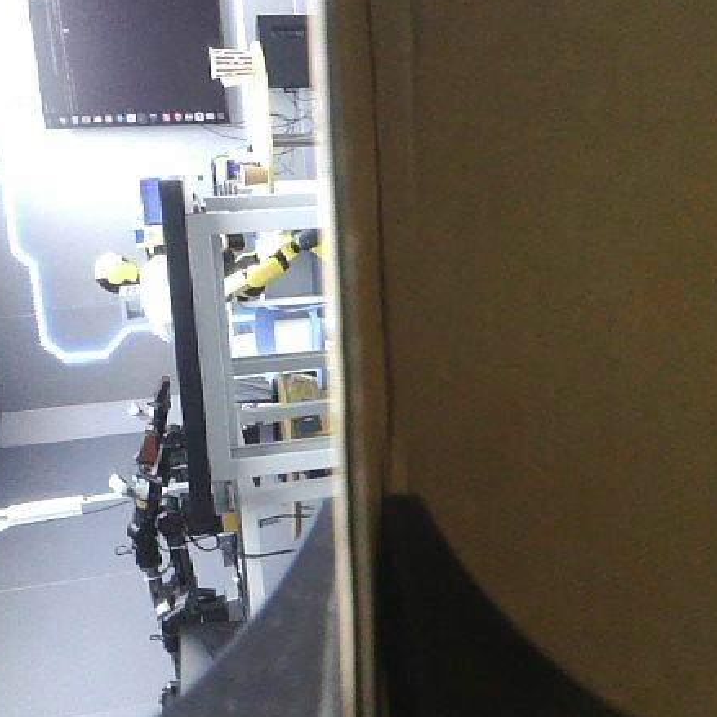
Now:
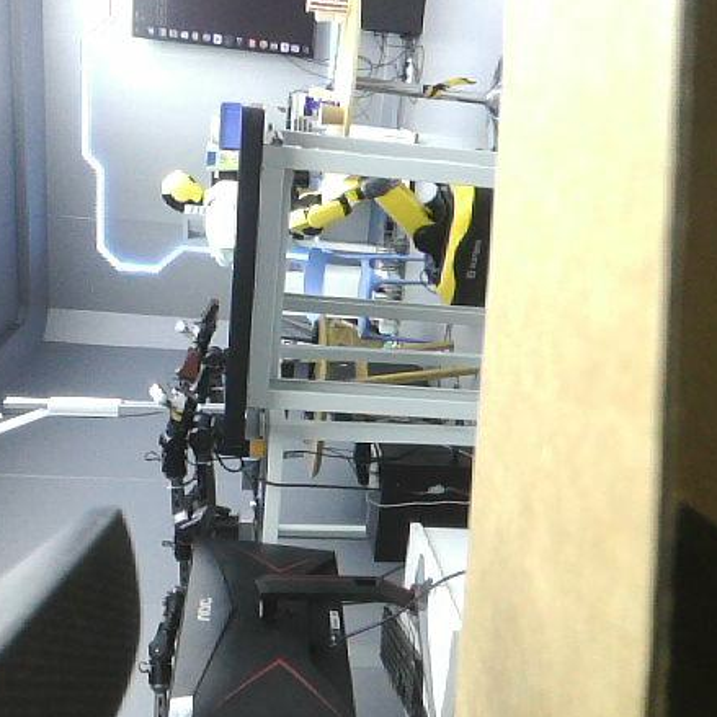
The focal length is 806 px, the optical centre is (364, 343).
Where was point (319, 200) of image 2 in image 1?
[256, 259]
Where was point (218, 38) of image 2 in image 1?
[131, 117]
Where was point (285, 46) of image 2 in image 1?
[199, 115]
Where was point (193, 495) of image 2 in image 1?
[172, 583]
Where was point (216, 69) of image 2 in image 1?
[136, 148]
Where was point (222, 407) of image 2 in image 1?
[187, 486]
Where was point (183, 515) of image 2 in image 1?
[165, 605]
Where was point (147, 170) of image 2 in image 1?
[80, 258]
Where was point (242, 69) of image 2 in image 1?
[161, 144]
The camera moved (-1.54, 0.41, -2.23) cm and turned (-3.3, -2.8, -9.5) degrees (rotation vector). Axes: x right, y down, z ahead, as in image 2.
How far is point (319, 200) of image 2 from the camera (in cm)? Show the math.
In image 1: (256, 259)
Lens distortion: small
With the camera's turn undone = (256, 259) rotated by (3.3, 2.8, 9.5) degrees = (314, 199)
Parallax in x = 314 - 319 = -5 px, too small to triangulate
Estimated depth ~ 290.9 cm
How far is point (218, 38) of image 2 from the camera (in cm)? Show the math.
In image 1: (131, 117)
Lens distortion: small
With the camera's turn undone = (131, 117) rotated by (3.3, 2.8, 9.5) degrees = (213, 37)
Parallax in x = 213 - 218 = -5 px, too small to triangulate
Estimated depth ~ 389.5 cm
